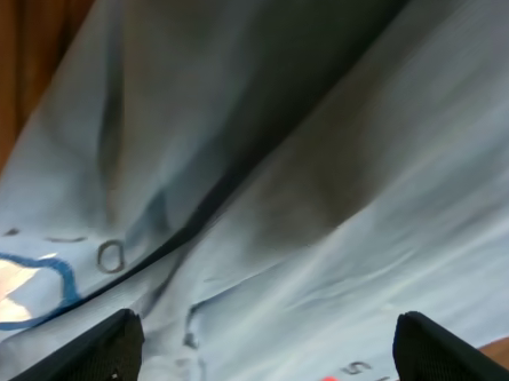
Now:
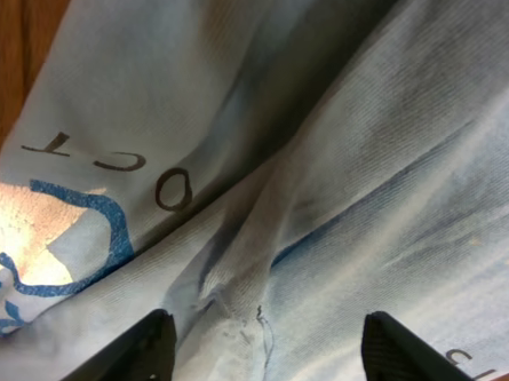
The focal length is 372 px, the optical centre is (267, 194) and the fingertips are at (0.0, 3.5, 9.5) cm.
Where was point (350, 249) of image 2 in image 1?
[256, 300]
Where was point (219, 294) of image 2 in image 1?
[153, 334]
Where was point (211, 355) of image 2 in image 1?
[154, 373]
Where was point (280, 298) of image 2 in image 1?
[206, 330]
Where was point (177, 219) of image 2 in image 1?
[115, 279]
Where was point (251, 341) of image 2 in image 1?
[185, 362]
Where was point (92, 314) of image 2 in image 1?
[48, 344]
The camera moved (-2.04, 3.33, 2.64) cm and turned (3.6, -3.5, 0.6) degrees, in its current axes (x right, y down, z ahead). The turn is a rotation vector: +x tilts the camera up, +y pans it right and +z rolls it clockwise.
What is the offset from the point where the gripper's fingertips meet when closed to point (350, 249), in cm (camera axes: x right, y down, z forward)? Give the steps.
Match in image 1: (256, 300)
Lens distortion: small
With the camera's turn undone = (256, 300) rotated by (-3.6, 3.5, -0.6) degrees = (280, 326)
Shift in y = 326 − 249 = 77 px
Pixels from centre = 326 − 194 = 132 px
Depth = (focal length × move down − pixels from centre × move ahead) ÷ shift = (372 × 3.33 − 132 × 2.64) ÷ 77 = (1238.76 − 348.48) ÷ 77 = 890.28 ÷ 77 = 11.6 cm
Right of the camera = (x − centre x) × depth ÷ focal length = (350 − 267) × 11.6 ÷ 372 = 2.6 cm
Down from the camera = (y − centre y) × depth ÷ focal length = (249 − 194) × 11.6 ÷ 372 = 1.7 cm
From the fingertips = (right, down, depth) − fingertips = (2.6, 1.7, 11.6) − (0.0, 3.5, 9.5) = (2.6, -1.8, 2.1) cm
Is that point where the fingertips would close? no
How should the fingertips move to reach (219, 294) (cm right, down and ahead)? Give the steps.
Match in image 1: (153, 334)
Lens distortion: small
With the camera's turn undone = (153, 334) rotated by (-3.6, 3.5, -0.6) degrees = (176, 360)
Shift in y = 360 − 294 = 66 px
Pixels from centre = 360 − 194 = 166 px
Depth = (focal length × move down − pixels from centre × move ahead) ÷ shift = (372 × 3.33 − 166 × 2.64) ÷ 66 = (1238.76 − 438.24) ÷ 66 = 800.52 ÷ 66 = 12.1 cm
Right of the camera = (x − centre x) × depth ÷ focal length = (219 − 267) × 12.1 ÷ 372 = -1.6 cm
Down from the camera = (y − centre y) × depth ÷ focal length = (294 − 194) × 12.1 ÷ 372 = 3.3 cm
From the fingertips = (right, down, depth) − fingertips = (-1.6, 3.3, 12.1) − (0.0, 3.5, 9.5) = (-1.6, -0.2, 2.6) cm
Is that point where the fingertips would close? no
